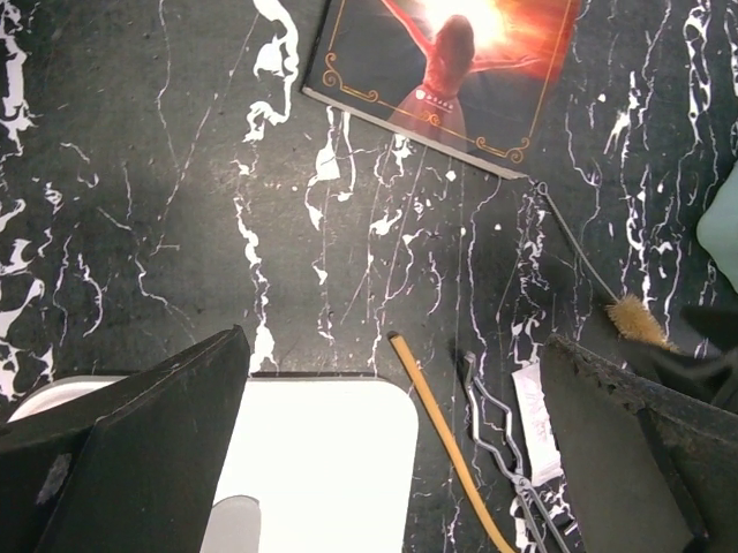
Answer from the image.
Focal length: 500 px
### How much space is there between your fingertips and the brown brush located at x=632, y=319? A rough figure will do.
Roughly 28 cm

